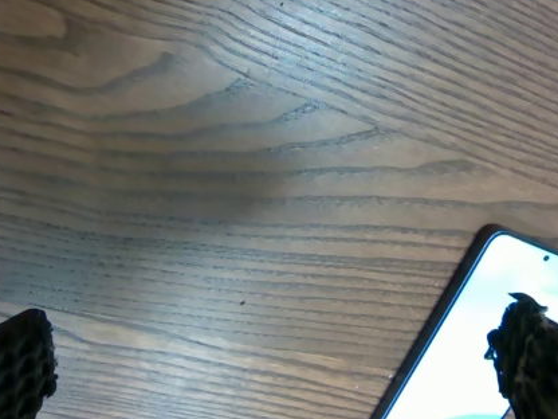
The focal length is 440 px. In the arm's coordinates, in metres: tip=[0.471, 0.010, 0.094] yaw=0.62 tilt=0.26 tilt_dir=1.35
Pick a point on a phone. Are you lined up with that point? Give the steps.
Phone: at (444, 388)
Spot straight below the gripper: (217, 192)
Offset right in the picture ~ 0.122 m
Offset up in the picture ~ -0.119 m
Picture right, in the arm's axes = (cos(yaw), sin(yaw)) = (cos(0.62), sin(0.62)) = (0.814, 0.581)
Picture up, in the arm's axes = (-sin(yaw), cos(yaw)) = (-0.581, 0.814)
Move = offset right * picture right + offset up * picture up = 0.122 * (0.814, 0.581) + (-0.119) * (-0.581, 0.814) = (0.168, -0.026) m
Goal = tip + move = (0.471, 0.010) + (0.168, -0.026) = (0.639, -0.016) m
Length of the move = sqrt(0.168**2 + (-0.026)**2) = 0.170 m
Lined up (within 0.02 m)? 0.170 >= 0.02, so no
